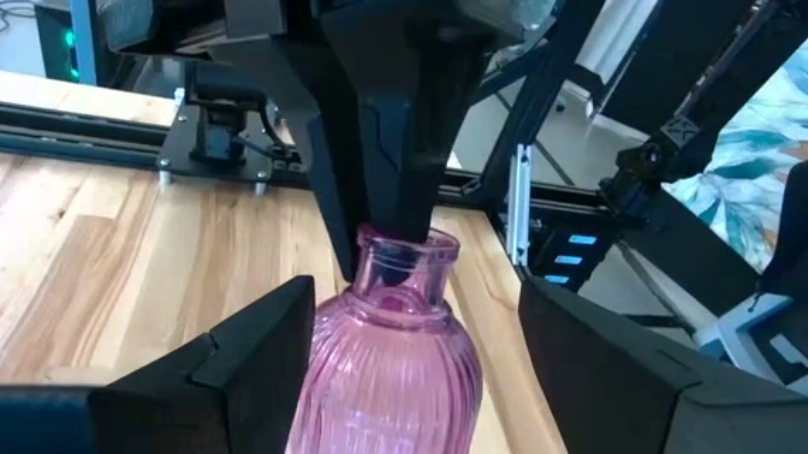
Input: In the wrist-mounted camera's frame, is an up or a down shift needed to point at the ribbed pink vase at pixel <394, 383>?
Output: Looks like down.
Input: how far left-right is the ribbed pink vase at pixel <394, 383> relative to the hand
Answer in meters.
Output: Should be 0.007 m to the left.
